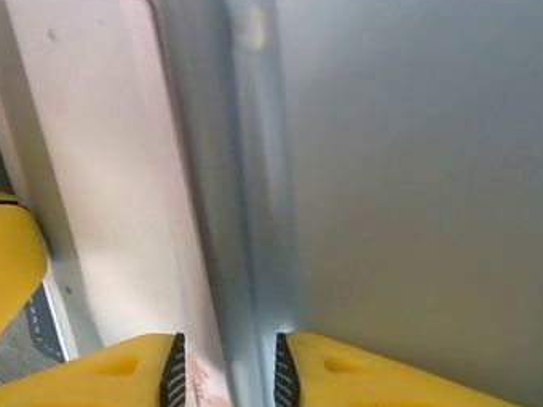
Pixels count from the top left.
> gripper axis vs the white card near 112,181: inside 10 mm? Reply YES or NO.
NO
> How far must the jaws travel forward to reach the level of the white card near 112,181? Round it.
About 2 cm, forward only.
